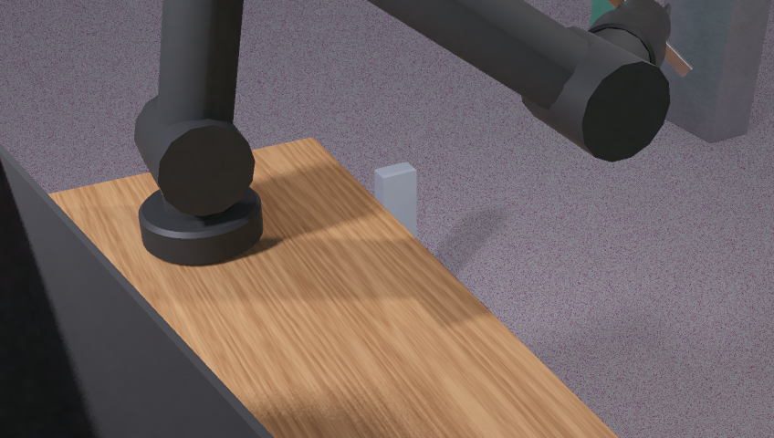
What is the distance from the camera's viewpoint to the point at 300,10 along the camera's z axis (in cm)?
373.1

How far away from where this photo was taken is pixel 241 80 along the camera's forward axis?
3120 millimetres

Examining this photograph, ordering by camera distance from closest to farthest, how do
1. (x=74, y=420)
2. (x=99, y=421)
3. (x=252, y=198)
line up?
(x=99, y=421) < (x=74, y=420) < (x=252, y=198)

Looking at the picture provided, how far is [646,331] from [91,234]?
1298 mm

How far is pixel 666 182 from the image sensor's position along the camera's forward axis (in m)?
2.482

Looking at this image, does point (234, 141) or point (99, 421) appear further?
point (234, 141)

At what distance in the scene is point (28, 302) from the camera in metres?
0.653

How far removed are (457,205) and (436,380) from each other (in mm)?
1664

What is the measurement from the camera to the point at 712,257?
2174mm

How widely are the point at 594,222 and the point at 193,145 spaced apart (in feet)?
5.318

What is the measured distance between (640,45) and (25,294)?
54.6 cm

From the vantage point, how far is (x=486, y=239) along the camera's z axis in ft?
7.396

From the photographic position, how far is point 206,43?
0.814m

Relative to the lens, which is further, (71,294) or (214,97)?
(214,97)

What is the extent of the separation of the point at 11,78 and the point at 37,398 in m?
2.717

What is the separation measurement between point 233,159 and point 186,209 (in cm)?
6.0

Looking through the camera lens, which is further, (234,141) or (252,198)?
(252,198)

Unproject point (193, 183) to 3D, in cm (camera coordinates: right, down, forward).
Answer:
(-16.8, -3.1, 85.2)

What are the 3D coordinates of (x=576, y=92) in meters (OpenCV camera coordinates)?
(0.151, -0.101, 0.782)

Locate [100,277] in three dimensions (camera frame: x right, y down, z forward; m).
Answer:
(-0.144, 0.030, 0.493)

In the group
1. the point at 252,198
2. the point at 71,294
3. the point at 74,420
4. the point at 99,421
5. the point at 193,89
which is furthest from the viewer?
the point at 252,198

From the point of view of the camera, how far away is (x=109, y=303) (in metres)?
0.495

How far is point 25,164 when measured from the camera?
262.1 cm
